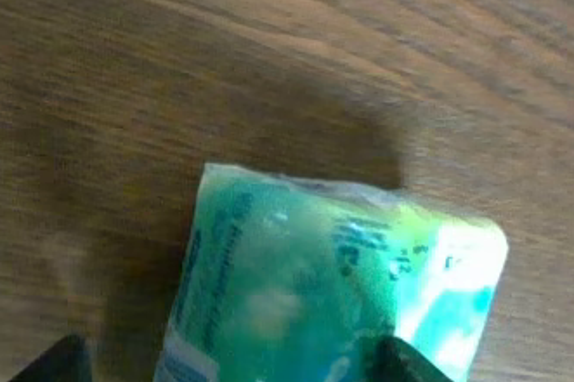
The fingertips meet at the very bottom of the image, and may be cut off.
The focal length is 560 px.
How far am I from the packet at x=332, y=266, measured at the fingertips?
Roughly 1 inch.
